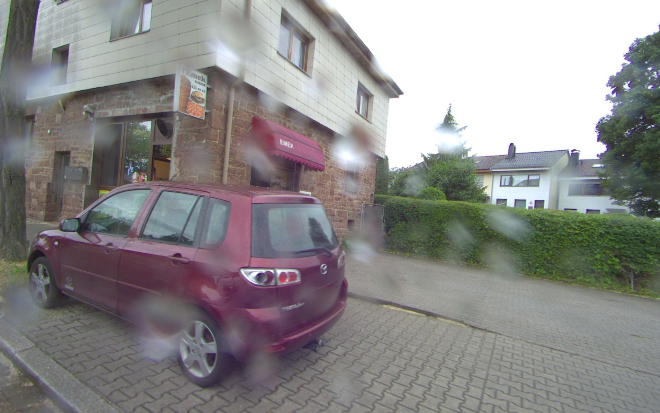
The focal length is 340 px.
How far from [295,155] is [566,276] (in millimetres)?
8875

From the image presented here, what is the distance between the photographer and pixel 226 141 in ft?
24.3

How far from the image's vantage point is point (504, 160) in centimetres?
4206

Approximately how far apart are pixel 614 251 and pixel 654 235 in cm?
100

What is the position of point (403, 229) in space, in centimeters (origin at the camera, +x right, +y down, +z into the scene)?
(275, 84, 1274)

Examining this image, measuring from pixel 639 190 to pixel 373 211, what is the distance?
20154mm

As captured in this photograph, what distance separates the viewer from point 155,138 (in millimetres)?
8387

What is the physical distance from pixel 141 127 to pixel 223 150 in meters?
2.85

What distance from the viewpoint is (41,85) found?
34.2 ft

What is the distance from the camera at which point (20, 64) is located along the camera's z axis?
16.5ft

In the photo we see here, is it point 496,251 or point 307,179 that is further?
point 496,251

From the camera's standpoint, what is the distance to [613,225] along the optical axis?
1009cm

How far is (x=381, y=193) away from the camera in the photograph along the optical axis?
39.3 m

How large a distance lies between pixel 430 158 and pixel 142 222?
26.1 m

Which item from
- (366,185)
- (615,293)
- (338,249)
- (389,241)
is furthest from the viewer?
(366,185)

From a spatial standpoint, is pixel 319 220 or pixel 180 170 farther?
pixel 180 170

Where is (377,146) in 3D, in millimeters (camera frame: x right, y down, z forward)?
(2031, -2440, 14532)

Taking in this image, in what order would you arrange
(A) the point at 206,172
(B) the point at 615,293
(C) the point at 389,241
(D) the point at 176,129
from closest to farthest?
1. (A) the point at 206,172
2. (D) the point at 176,129
3. (B) the point at 615,293
4. (C) the point at 389,241

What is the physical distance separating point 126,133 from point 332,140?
19.7 ft

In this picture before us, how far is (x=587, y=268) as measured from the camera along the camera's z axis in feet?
33.0

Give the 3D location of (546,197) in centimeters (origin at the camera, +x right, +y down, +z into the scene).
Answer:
(2300, -94, 3625)

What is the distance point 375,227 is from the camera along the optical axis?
13462 millimetres

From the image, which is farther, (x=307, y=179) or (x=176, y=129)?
(x=307, y=179)
